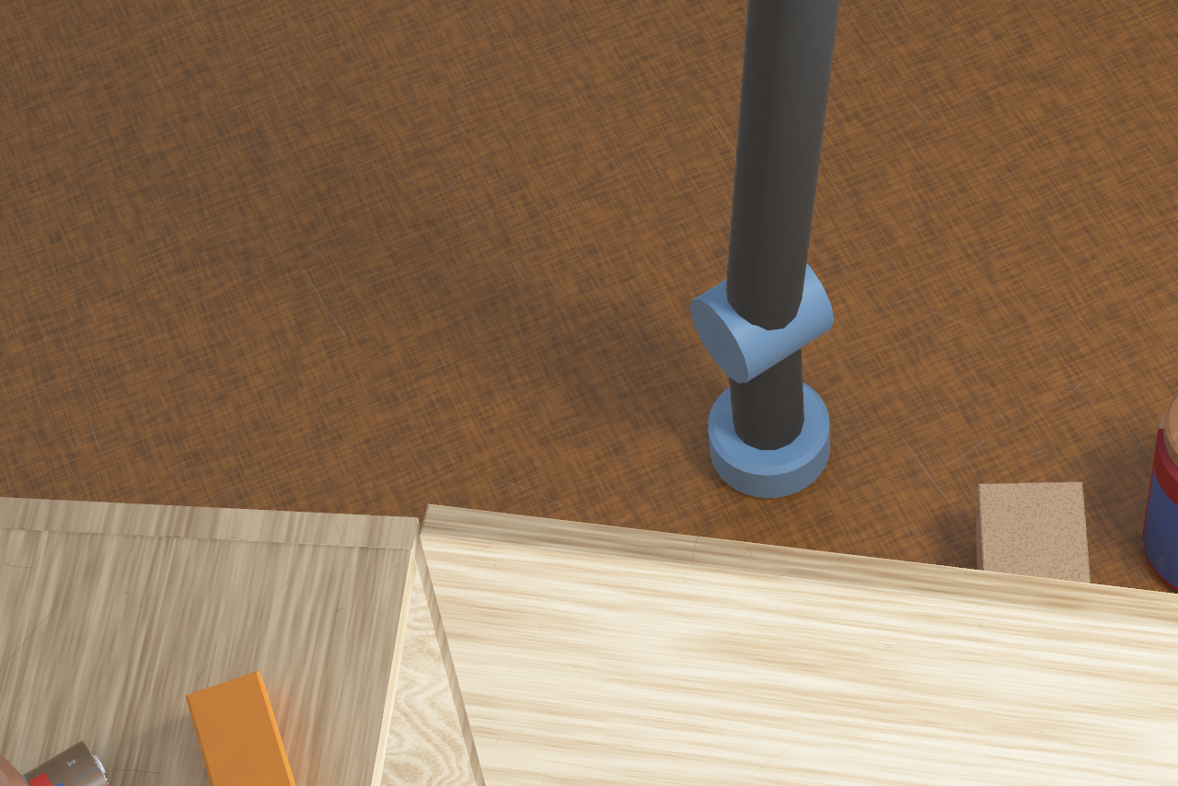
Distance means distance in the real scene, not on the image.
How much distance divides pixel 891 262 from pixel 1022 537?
10.86 inches

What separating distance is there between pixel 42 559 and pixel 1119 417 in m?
0.931

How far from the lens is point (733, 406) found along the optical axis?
1753 millimetres

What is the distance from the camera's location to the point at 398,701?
114.0 centimetres

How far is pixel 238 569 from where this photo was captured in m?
1.037

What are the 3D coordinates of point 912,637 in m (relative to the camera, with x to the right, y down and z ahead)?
(0.120, 0.091, 1.032)

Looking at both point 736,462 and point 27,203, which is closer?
point 736,462

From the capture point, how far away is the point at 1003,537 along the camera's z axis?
1679mm

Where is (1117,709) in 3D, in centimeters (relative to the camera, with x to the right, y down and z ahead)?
(19.9, 11.9, 104.7)

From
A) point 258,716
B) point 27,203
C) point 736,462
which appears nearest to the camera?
point 258,716

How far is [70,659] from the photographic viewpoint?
102.2 centimetres

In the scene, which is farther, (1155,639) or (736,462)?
(736,462)

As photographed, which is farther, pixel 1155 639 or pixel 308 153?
pixel 308 153

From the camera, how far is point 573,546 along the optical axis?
1.030m

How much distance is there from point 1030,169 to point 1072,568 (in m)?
0.363

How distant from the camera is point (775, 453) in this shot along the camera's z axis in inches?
69.44

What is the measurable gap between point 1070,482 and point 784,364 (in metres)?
0.189

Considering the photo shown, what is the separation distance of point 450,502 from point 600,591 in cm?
76.3

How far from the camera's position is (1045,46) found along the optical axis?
1.979 meters

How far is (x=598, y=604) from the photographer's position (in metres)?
1.057

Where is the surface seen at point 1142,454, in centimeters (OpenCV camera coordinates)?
(35.4, 3.9, 178.1)

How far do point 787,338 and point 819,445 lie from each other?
0.417ft

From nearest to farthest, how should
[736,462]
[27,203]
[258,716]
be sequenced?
[258,716], [736,462], [27,203]
